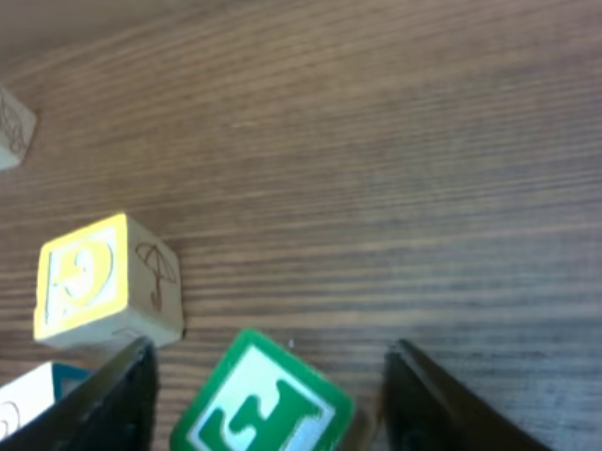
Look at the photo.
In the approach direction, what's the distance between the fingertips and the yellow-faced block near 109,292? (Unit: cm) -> Roughly 2.5 centimetres
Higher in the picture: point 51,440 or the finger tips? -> The finger tips
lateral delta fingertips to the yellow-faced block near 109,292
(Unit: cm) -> 4.1 centimetres to the left
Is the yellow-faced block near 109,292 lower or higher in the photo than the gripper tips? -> Higher
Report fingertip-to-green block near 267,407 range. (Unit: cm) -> Roughly 0.8 centimetres
